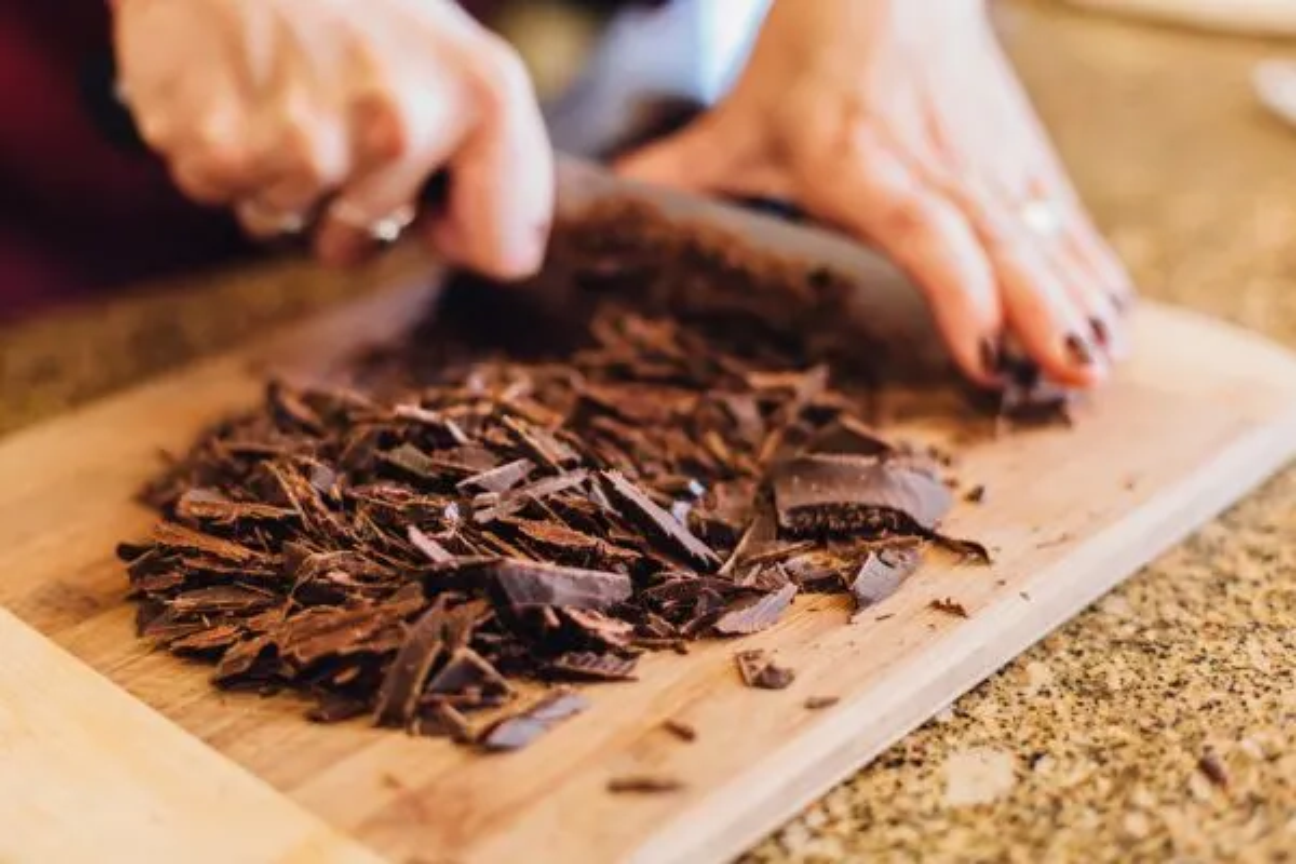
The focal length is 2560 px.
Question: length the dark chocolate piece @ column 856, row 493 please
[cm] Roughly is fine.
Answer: ~4 centimeters

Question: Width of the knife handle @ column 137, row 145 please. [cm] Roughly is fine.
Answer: ~3 centimeters

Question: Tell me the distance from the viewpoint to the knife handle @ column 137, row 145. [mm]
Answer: ~659 millimeters

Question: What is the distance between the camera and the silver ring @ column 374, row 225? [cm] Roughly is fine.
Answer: ~65 centimeters

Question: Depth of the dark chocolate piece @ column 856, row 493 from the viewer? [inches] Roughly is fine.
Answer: ~22 inches

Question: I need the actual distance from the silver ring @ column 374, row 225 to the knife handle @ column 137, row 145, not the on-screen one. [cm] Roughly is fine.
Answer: ~7 centimeters

